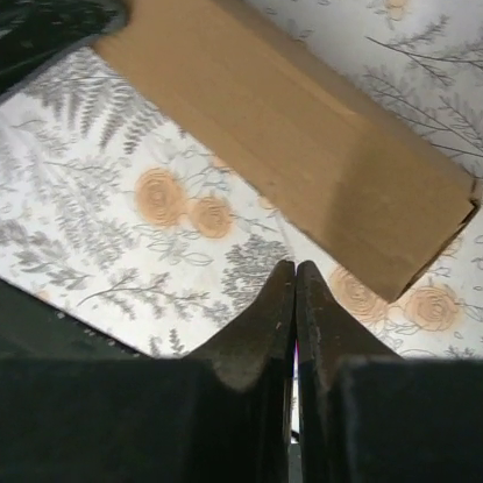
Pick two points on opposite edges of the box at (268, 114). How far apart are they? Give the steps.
True size ≈ 16.7 cm
Endpoints: (128, 6), (442, 249)
Size in the image = √((442 - 128)² + (249 - 6)²) = 397 px
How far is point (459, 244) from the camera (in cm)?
27.6
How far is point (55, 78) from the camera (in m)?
0.354
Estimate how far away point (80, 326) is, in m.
0.379
